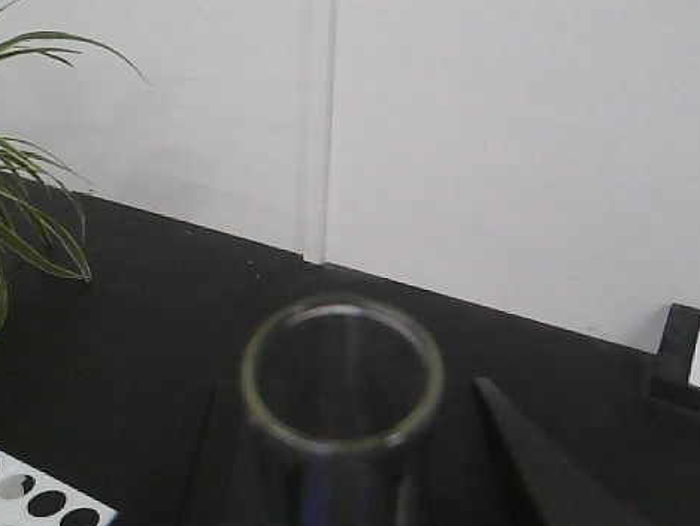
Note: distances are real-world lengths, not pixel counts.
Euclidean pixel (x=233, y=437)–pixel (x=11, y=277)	0.895 metres.
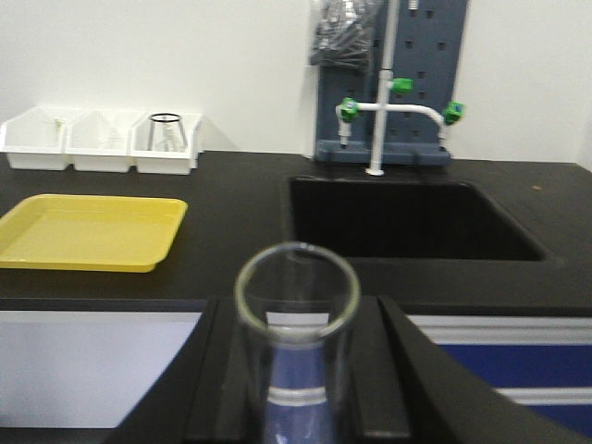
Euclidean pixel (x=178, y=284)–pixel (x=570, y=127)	1.310 metres.
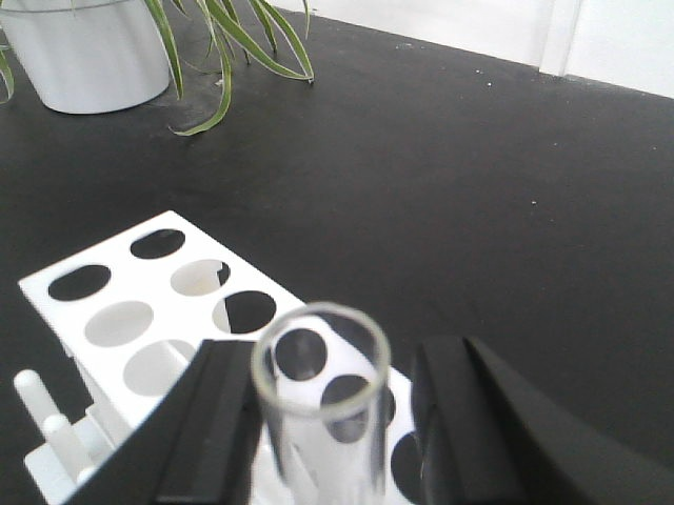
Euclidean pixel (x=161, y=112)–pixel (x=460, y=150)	0.329 metres.
